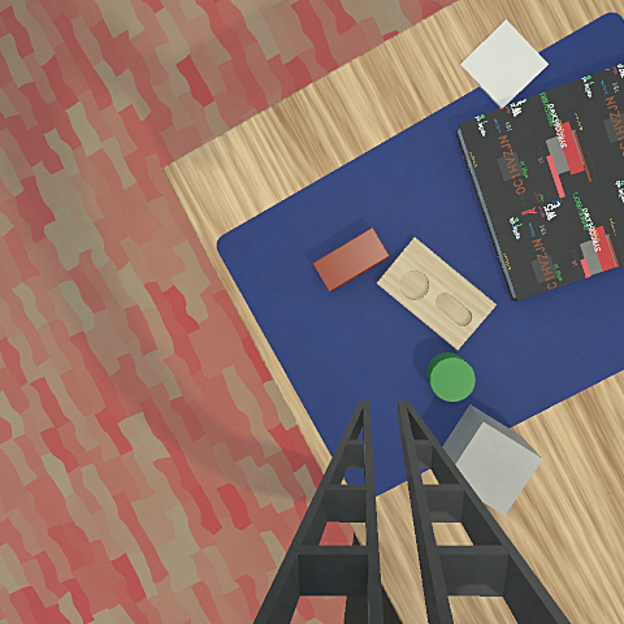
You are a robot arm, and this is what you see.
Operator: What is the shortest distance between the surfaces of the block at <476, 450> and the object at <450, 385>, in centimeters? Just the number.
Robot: 1.7
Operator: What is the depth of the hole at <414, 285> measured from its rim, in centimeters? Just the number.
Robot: 0.6
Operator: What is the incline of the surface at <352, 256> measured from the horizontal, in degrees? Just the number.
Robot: 0
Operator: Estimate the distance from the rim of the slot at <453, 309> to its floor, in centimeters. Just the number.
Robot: 0.7
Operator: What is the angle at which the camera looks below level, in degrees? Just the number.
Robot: 81
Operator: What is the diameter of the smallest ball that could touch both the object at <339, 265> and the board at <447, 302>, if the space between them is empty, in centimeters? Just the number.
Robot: 0.6
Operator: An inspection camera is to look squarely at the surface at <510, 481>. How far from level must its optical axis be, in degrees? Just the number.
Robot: 90
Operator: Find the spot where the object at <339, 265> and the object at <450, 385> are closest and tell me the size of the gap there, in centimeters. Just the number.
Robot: 10.5
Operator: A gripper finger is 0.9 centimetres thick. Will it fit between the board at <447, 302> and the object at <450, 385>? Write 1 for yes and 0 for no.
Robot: 0
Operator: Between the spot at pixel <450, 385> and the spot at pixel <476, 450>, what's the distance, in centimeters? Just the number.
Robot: 5.9
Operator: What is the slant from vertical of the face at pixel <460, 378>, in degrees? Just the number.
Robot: 90
